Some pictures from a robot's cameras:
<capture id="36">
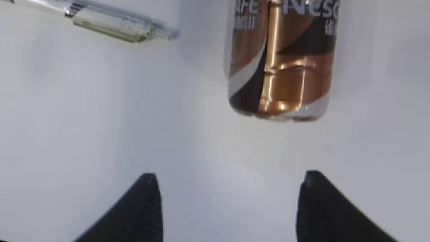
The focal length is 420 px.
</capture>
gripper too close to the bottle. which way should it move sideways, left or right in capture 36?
left

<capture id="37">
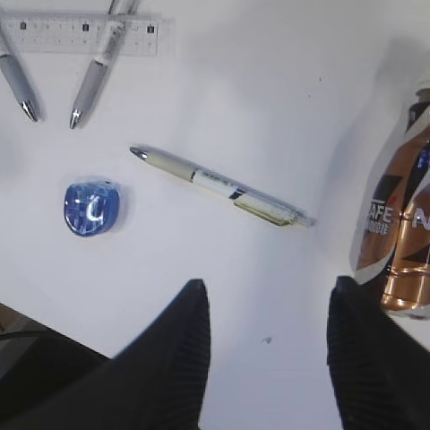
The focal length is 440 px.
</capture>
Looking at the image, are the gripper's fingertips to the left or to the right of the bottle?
left

